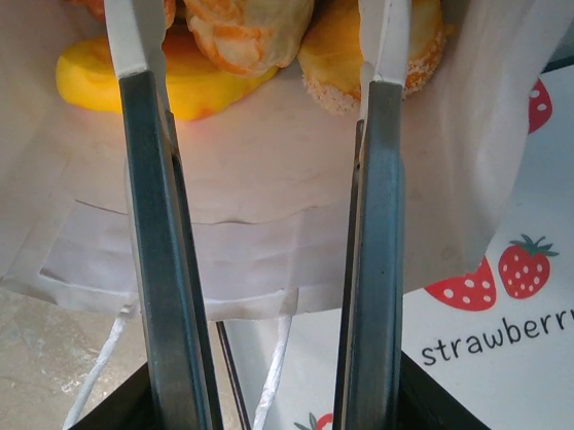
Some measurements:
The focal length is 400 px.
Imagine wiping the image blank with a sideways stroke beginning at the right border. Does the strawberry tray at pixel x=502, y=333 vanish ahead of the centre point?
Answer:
Yes
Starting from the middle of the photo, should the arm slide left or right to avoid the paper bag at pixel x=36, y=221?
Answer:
Right
